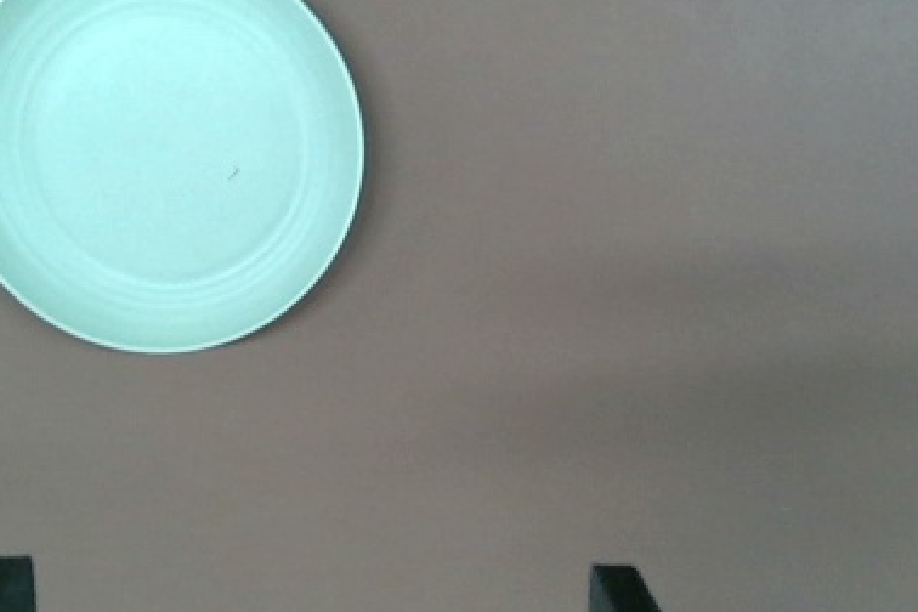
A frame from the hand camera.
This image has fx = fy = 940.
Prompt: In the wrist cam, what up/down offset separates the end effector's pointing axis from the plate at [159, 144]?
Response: up: 0.070 metres

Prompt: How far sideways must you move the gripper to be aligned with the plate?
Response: left: 0.111 metres

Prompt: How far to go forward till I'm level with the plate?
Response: around 0.377 metres

